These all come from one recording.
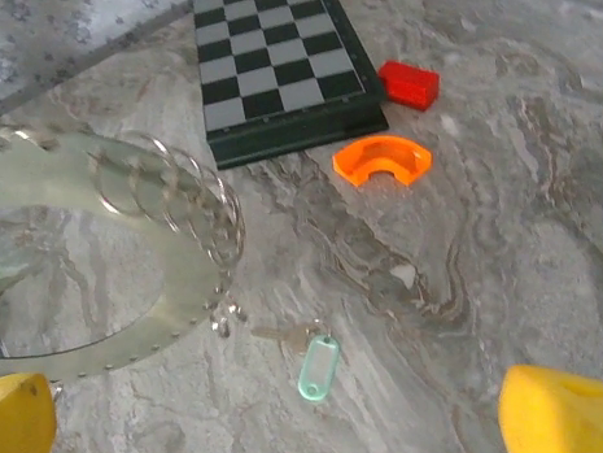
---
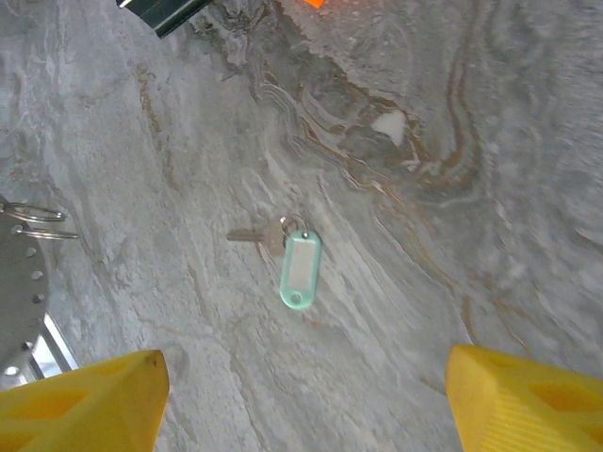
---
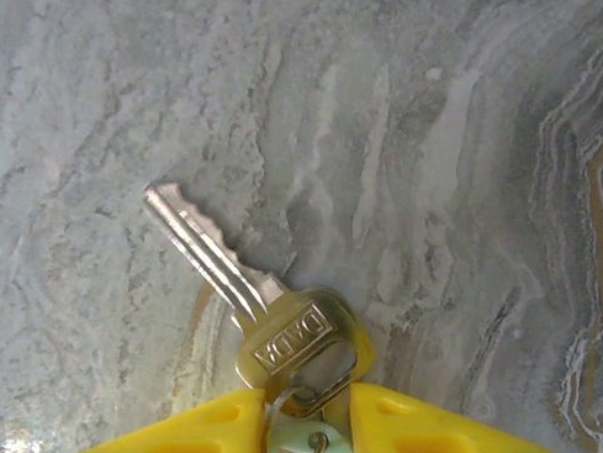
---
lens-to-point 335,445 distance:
9 cm
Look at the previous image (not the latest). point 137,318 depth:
28 cm
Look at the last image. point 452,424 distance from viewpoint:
7 cm
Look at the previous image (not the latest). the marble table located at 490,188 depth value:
19 cm
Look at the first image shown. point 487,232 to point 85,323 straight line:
34 cm
